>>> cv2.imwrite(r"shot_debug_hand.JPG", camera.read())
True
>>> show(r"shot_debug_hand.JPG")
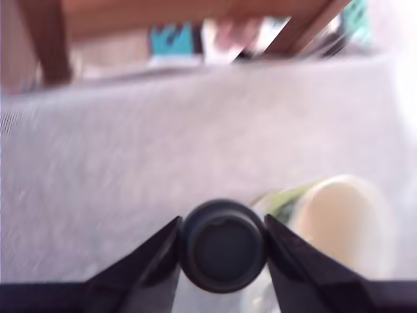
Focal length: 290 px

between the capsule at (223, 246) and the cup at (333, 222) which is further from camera cup
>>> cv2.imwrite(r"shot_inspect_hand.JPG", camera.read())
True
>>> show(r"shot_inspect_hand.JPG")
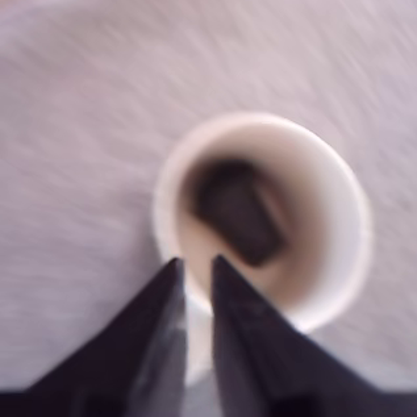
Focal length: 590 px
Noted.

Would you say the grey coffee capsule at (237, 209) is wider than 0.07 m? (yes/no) no
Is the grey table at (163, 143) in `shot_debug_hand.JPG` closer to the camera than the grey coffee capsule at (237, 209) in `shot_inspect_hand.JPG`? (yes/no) yes
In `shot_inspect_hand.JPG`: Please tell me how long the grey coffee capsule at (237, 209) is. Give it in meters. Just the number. 0.055
